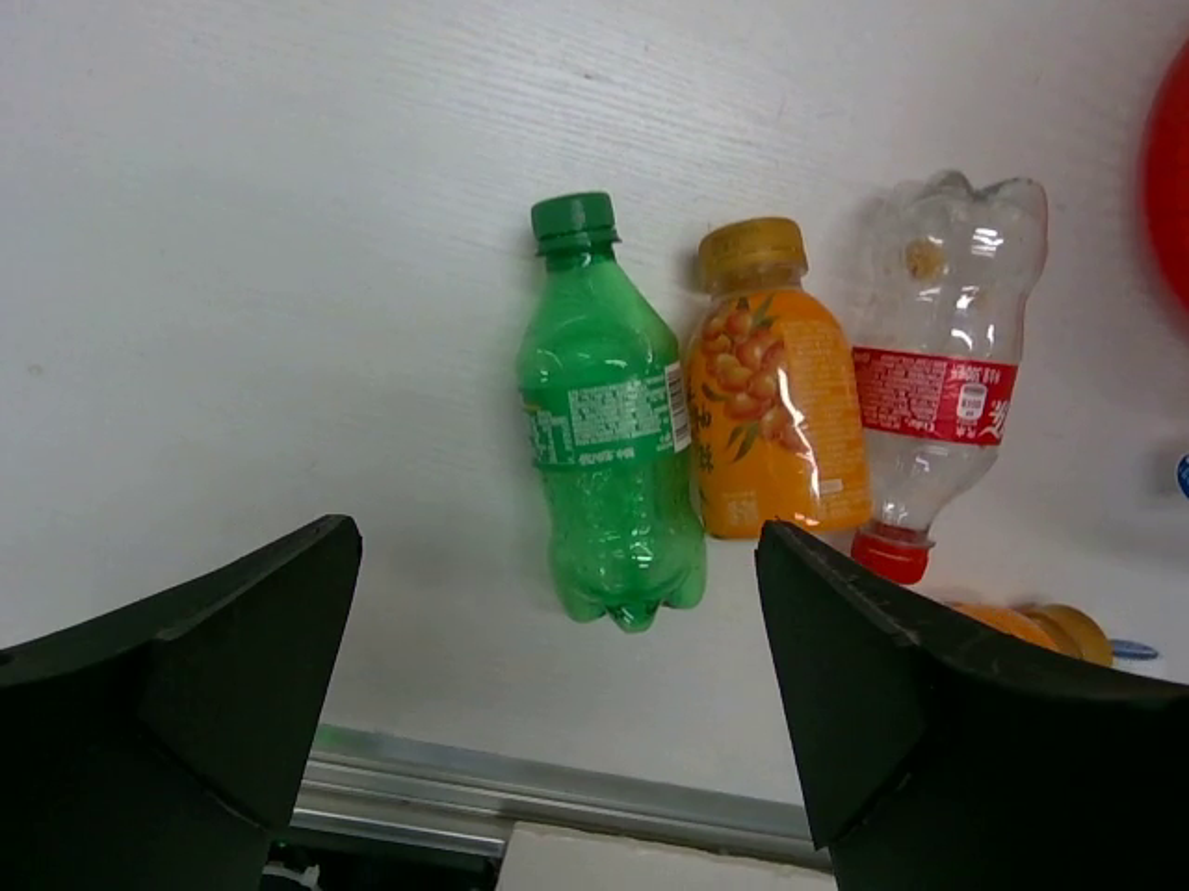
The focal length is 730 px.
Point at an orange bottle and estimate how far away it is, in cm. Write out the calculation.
Pixel: (773, 403)
Opposite edges: (689, 387), (851, 368)
Apparent span = √((851 − 689)² + (387 − 368)²) = 163 px
True span ≈ 5.7 cm
Depth = focal length × true span ÷ apparent span = 730 × 5.7 ÷ 163 = 25.5 cm
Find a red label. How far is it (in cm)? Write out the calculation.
Pixel: (931, 398)
Opposite edges: (926, 437), (935, 357)
Apparent span = √((935 − 926)² + (437 − 357)²) = 81 px
True span ≈ 2.9 cm
Depth = focal length × true span ÷ apparent span = 730 × 2.9 ÷ 81 = 26.1 cm
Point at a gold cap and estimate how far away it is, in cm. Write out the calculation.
Pixel: (766, 240)
Opposite edges: (700, 257), (801, 243)
Apparent span = √((801 − 700)² + (257 − 243)²) = 102 px
True span ≈ 3.7 cm
Depth = focal length × true span ÷ apparent span = 730 × 3.7 ÷ 102 = 26.5 cm
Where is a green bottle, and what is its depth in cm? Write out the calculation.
Pixel: (597, 362)
Opposite edges: (573, 195), (638, 630)
Apparent span = √((638 − 573)² + (630 − 195)²) = 440 px
True span ≈ 15.6 cm
Depth = focal length × true span ÷ apparent span = 730 × 15.6 ÷ 440 = 25.9 cm
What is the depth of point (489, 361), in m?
0.30
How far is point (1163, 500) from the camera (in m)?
0.35
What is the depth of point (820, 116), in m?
0.29
